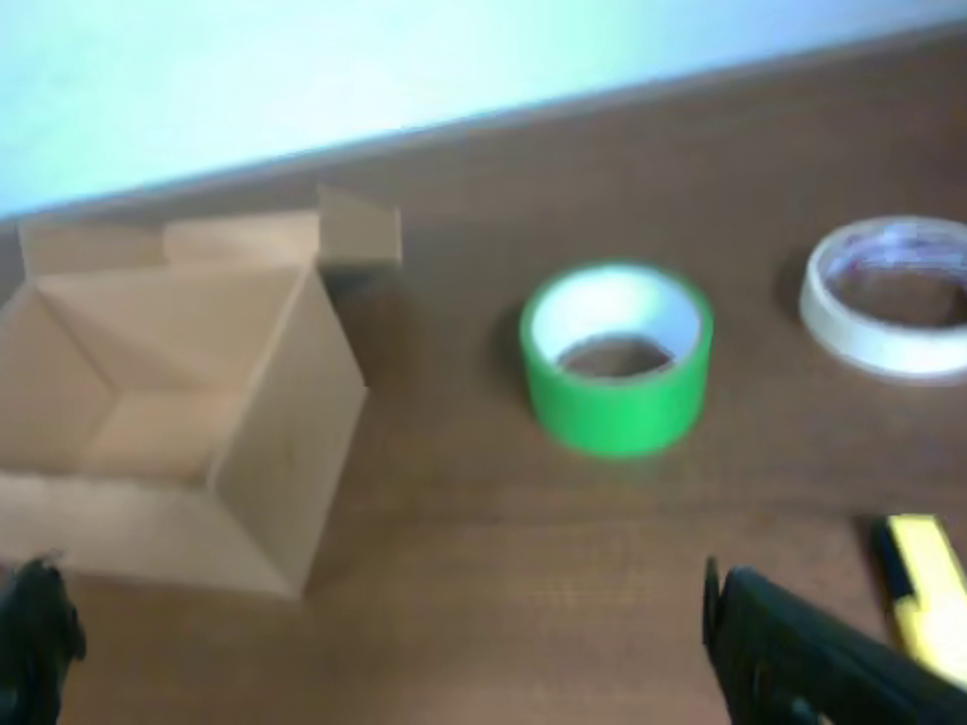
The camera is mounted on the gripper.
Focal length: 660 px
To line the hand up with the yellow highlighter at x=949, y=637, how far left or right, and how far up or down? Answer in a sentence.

Move the gripper 19.3 centimetres to the right and 11.1 centimetres down.

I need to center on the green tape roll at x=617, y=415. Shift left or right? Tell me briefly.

Right, judging by the image.

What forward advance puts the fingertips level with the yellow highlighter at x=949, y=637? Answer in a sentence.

I'd say 9.5 centimetres.

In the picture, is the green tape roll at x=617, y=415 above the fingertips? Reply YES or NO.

YES.

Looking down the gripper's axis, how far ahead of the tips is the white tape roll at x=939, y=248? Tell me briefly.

26.5 centimetres along the approach axis.

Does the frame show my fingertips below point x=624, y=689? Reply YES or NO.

NO.

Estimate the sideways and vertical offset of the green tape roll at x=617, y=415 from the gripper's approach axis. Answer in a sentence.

In the gripper's own frame, pointing the fingers straight at the green tape roll at x=617, y=415 calls for a shift of 10.1 centimetres to the right and 7.8 centimetres down.

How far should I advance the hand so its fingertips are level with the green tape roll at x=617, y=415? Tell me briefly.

19.3 centimetres or so.

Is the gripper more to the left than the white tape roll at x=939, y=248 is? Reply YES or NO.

YES

